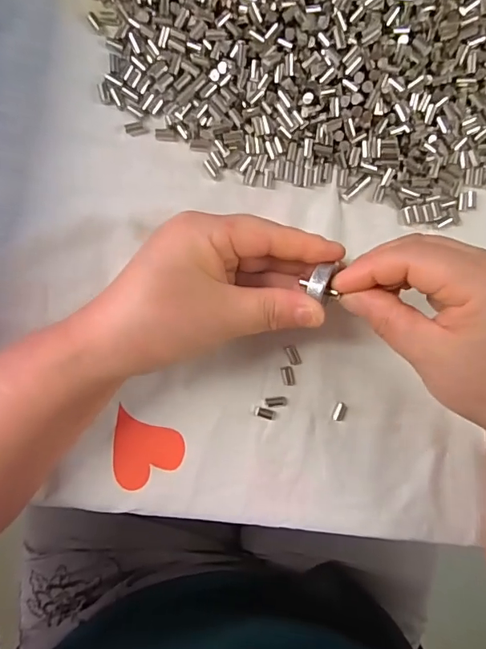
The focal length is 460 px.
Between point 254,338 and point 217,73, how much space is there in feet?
0.508

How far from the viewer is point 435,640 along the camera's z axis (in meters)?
0.482

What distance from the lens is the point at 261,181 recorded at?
278 millimetres

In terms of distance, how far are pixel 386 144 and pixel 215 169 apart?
0.342 feet

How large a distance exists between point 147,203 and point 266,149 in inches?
3.09

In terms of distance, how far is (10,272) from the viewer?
262 millimetres

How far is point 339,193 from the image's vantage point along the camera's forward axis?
11.14 inches

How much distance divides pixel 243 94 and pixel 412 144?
0.346 ft

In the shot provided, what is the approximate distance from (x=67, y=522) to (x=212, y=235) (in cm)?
33.5

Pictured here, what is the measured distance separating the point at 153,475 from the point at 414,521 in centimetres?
16.4

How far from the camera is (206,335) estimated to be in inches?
8.31

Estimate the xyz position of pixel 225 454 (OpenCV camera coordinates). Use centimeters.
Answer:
(-1.0, 7.9, 28.0)

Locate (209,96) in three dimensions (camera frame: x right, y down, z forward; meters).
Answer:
(-0.019, -0.132, 0.268)

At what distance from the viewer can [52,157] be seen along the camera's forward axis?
264 mm

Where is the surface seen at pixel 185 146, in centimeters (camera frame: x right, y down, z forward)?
(-3.4, -10.5, 27.2)

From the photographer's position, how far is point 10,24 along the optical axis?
0.260 metres

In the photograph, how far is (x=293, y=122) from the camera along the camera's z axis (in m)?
0.273

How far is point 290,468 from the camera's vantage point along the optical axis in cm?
28.4
